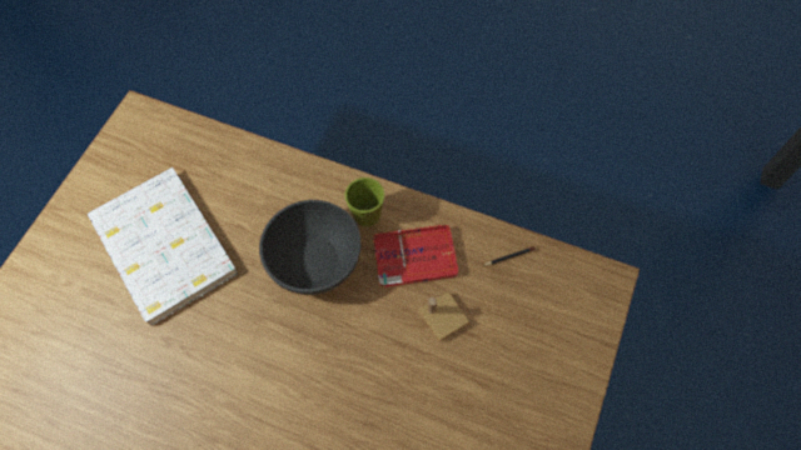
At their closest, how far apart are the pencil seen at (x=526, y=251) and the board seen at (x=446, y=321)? 79 mm
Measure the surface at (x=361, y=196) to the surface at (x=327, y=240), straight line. 98 mm
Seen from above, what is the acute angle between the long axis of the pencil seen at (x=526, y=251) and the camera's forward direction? 72 deg
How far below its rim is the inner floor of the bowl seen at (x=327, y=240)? 64 mm
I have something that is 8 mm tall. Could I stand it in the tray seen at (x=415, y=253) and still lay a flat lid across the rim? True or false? true
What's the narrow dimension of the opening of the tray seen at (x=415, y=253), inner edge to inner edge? 92 mm
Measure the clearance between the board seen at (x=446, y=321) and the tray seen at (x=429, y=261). 28 mm
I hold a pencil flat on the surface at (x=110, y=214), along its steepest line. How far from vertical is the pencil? 90 deg
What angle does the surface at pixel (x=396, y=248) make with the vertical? 90 deg
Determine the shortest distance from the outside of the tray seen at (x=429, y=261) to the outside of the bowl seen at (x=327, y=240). 35 mm
